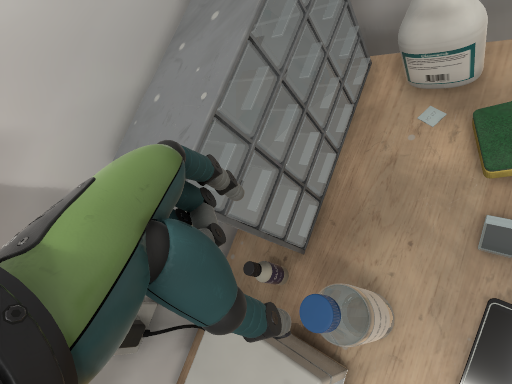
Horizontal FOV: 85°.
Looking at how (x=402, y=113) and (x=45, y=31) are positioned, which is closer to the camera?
(x=45, y=31)

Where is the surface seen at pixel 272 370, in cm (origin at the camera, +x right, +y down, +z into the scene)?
(2.1, 22.5, 35.0)

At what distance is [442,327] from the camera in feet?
1.156

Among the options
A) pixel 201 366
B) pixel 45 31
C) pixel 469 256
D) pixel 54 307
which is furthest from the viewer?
pixel 201 366

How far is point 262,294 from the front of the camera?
1.679 ft

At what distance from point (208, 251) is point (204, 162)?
0.073 meters

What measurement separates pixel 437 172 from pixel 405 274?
16.0 centimetres

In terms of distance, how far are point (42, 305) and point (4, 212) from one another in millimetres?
340

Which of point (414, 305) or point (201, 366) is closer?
point (414, 305)

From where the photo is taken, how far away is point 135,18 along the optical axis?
1.215 ft

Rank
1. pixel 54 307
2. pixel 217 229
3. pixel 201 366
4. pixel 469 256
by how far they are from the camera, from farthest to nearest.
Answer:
1. pixel 201 366
2. pixel 469 256
3. pixel 217 229
4. pixel 54 307

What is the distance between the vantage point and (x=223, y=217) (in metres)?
0.323

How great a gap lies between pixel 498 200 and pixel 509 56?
0.229m

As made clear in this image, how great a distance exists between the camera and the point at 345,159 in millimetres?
511

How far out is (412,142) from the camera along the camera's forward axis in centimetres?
45.3

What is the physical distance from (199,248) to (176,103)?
0.267 meters

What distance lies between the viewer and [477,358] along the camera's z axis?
1.059 ft

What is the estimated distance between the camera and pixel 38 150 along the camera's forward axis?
1.051 feet

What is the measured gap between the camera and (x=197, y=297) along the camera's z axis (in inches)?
3.95

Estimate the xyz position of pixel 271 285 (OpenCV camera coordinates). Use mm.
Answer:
(28, 171, 508)

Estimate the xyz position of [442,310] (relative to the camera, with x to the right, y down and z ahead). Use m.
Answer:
(0.241, 0.153, 0.358)

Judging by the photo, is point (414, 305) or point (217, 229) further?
point (414, 305)

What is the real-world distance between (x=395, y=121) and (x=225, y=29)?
1.076 ft
